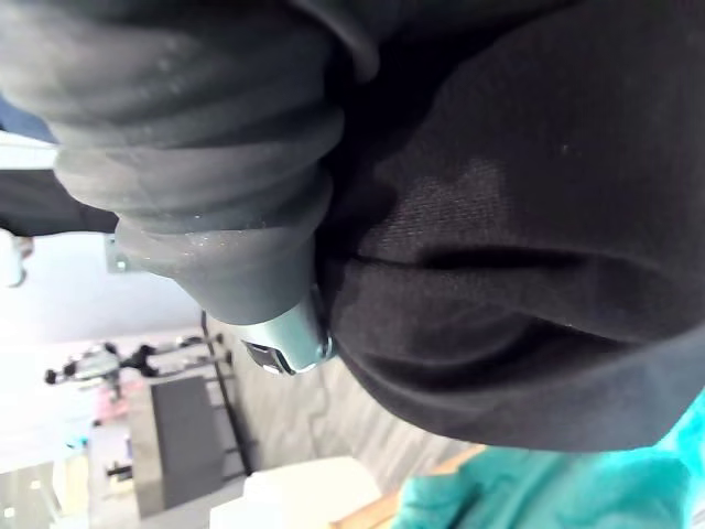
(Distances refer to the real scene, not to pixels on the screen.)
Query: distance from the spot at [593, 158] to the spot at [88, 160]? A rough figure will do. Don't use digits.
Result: Eight centimetres
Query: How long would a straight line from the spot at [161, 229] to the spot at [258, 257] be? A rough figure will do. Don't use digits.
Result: Two centimetres
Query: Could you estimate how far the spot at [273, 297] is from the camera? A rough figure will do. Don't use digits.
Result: Seven centimetres
